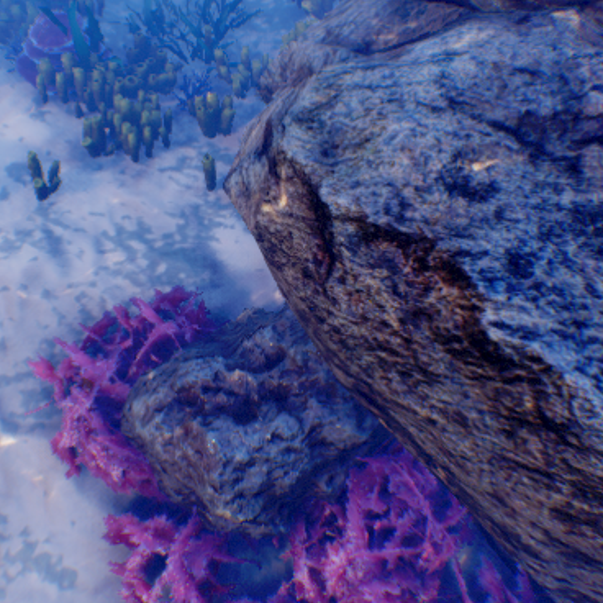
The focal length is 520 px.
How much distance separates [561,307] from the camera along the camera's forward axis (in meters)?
2.67

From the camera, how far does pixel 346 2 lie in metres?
4.99

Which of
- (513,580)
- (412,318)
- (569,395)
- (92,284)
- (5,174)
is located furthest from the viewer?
(5,174)

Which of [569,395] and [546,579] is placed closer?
[569,395]

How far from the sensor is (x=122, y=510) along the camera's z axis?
200 inches

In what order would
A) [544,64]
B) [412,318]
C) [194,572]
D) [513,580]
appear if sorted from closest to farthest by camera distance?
[412,318]
[544,64]
[194,572]
[513,580]

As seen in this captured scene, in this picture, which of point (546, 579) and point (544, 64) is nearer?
point (544, 64)

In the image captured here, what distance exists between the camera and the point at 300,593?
15.5 feet

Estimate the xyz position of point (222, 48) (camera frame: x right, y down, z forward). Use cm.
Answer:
(-134, -421, 826)

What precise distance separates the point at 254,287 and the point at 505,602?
377cm

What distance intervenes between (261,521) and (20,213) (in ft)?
15.6

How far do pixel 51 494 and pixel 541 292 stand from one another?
187 inches

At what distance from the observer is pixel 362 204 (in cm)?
295

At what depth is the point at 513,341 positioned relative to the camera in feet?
8.38

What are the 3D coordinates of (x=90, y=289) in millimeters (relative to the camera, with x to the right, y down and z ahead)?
(-2523, -154, 5992)

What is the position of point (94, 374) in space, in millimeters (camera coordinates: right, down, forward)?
(-2133, 733, 5213)

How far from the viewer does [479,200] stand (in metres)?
2.90

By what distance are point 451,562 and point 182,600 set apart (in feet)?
7.43

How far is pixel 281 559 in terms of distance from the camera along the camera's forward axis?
16.4 feet

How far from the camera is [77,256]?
6177 millimetres

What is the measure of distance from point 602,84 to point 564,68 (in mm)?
243

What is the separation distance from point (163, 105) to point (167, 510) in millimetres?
5897

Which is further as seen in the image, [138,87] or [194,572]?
[138,87]
